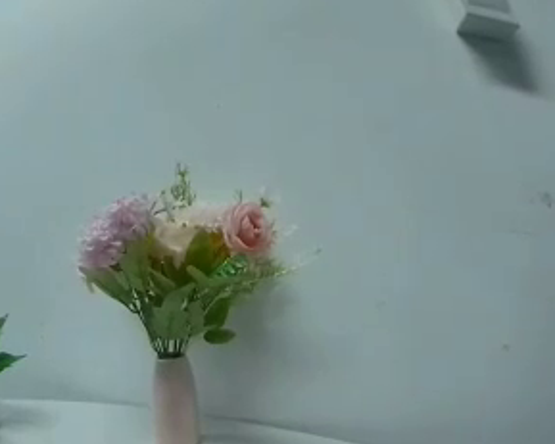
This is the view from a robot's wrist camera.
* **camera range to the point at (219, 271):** 275 millimetres
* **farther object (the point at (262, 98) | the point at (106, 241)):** the point at (262, 98)
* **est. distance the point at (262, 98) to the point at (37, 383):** 640 millimetres
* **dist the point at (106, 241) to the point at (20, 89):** 533 millimetres
